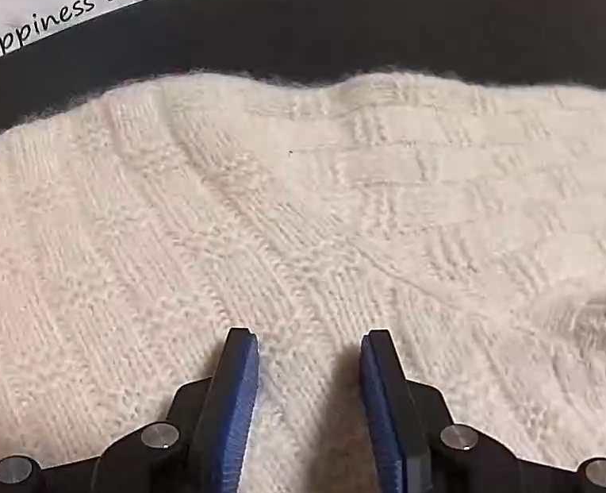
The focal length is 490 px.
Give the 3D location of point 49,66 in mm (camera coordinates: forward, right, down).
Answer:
(200, -122, -84)

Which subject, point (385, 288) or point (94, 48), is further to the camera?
point (94, 48)

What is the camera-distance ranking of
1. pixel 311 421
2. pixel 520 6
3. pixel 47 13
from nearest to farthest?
pixel 311 421, pixel 520 6, pixel 47 13

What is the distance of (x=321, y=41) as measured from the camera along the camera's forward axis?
0.723ft

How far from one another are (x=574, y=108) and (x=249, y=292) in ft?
0.570

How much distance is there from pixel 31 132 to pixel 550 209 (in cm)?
18.9

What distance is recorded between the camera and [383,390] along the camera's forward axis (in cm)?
9.1

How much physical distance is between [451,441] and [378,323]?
55 mm

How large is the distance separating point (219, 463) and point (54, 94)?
0.176 metres

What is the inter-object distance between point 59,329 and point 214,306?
4.3 cm

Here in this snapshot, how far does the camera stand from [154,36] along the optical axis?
0.713ft

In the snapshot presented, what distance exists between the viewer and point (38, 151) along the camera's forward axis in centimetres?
15.1

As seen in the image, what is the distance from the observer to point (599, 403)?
0.115 meters

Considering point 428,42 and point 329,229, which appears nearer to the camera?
point 329,229

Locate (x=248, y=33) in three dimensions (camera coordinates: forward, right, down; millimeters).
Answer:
(221, -27, -103)

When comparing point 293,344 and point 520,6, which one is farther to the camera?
point 520,6

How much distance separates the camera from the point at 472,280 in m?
0.137

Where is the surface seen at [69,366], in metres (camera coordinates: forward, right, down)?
(0.113, -0.060, 0.032)

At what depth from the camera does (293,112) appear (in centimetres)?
17.0

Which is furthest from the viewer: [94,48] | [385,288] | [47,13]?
[47,13]

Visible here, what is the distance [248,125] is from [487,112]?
3.88 inches

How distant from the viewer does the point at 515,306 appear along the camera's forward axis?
5.24 inches

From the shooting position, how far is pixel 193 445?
78mm
